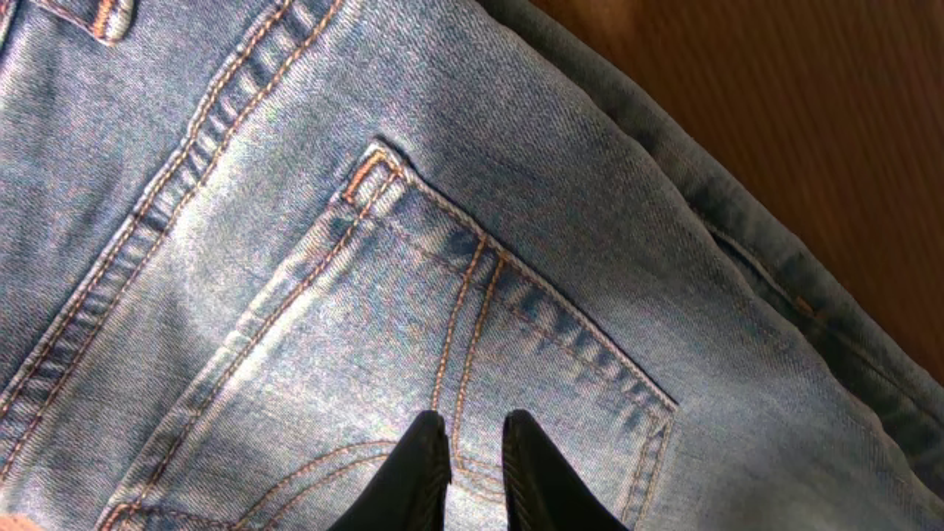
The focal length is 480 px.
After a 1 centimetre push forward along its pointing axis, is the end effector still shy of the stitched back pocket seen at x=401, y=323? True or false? True.
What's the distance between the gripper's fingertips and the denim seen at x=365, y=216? About 5.1 centimetres.
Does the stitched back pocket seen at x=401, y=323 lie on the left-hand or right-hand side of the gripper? Left.
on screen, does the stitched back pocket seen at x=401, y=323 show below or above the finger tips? Above.
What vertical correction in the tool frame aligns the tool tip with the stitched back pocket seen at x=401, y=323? Up by 0.8 centimetres.
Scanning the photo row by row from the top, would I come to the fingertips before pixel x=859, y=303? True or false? False.
